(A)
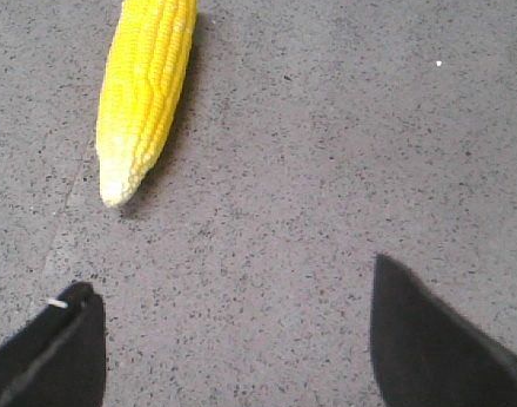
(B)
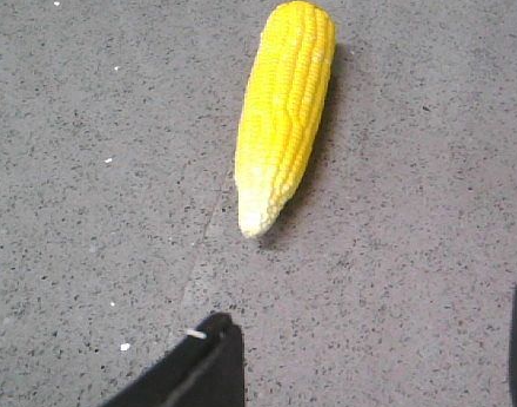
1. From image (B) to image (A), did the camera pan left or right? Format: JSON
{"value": "right"}
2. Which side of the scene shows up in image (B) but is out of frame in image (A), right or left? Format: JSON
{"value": "left"}
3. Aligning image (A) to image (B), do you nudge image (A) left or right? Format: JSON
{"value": "right"}
